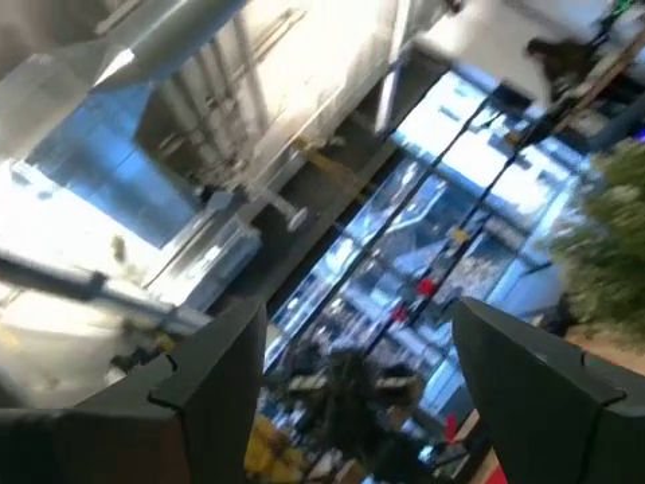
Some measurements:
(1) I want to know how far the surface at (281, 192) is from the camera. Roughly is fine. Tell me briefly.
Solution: Close to 16 ft.
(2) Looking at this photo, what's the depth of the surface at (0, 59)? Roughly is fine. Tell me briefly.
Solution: About 6 ft from the camera.
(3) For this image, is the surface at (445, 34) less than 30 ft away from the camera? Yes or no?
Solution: yes
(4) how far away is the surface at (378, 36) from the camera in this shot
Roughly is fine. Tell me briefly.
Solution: 14 ft, roughly.
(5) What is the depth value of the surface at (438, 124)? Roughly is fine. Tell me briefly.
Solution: The depth is 15 ft.
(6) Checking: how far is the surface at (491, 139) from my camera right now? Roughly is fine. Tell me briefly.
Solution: Looks like 15 ft.
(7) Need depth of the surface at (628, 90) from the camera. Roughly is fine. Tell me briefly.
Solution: I'd estimate 11 ft.
